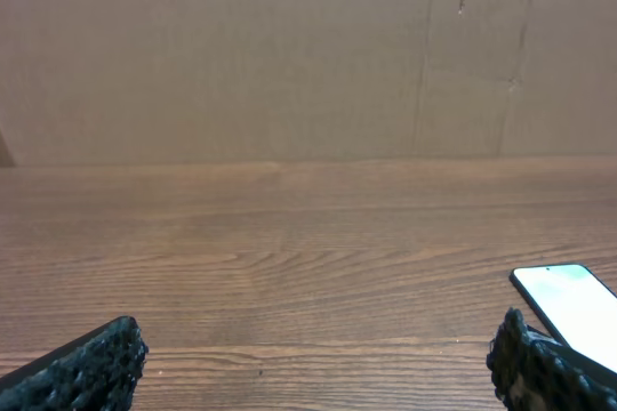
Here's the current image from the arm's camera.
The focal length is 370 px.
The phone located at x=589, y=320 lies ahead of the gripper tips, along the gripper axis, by 162 millimeters.
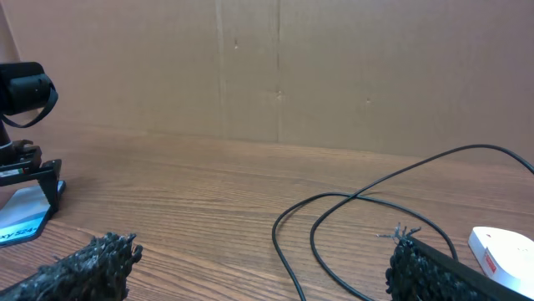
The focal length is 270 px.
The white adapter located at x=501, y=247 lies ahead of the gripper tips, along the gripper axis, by 161 millimeters.
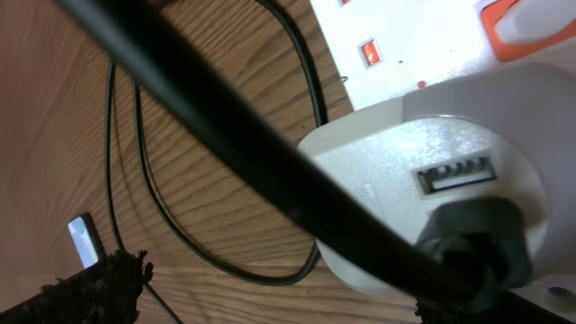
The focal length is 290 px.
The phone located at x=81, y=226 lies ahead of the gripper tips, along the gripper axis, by 220 millimeters.
